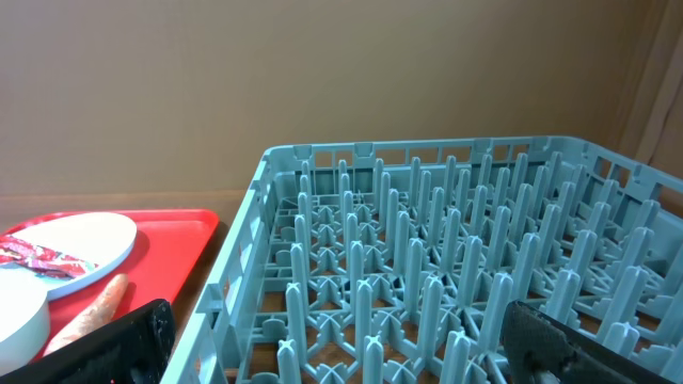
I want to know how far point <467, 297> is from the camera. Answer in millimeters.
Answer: Somewhere near 329 millimeters.
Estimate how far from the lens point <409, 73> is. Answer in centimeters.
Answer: The camera is 56.2 centimeters from point <409, 73>.
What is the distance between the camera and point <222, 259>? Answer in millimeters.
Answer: 271 millimeters, roughly.
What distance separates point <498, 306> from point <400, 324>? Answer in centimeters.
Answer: That's roughly 8.1 centimeters.
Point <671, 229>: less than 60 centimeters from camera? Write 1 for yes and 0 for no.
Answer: 1
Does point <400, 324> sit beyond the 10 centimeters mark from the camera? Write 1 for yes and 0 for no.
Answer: 1
